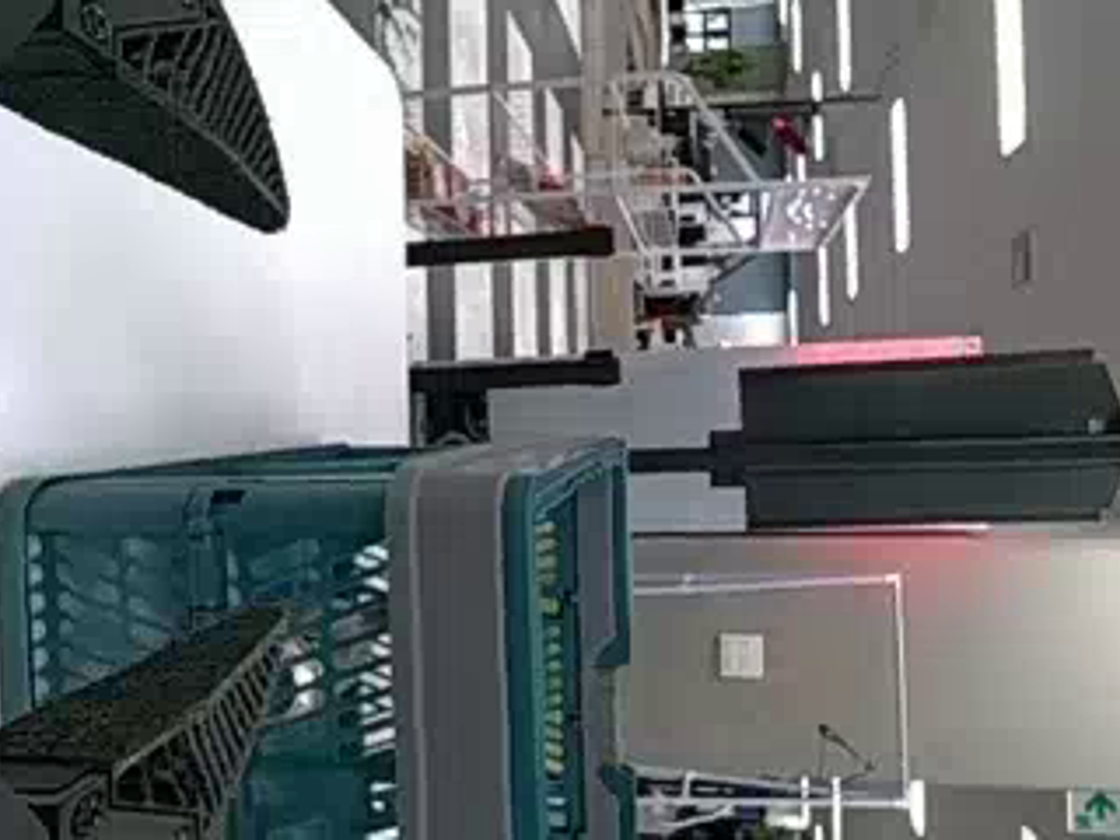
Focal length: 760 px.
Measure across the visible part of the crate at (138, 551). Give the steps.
True size ≈ 39.7 cm
Edges: (1, 642), (628, 642)
Apparent size = 628 − 1 = 627 px
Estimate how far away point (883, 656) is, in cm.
220.2
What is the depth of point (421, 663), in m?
0.29
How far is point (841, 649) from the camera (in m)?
2.22
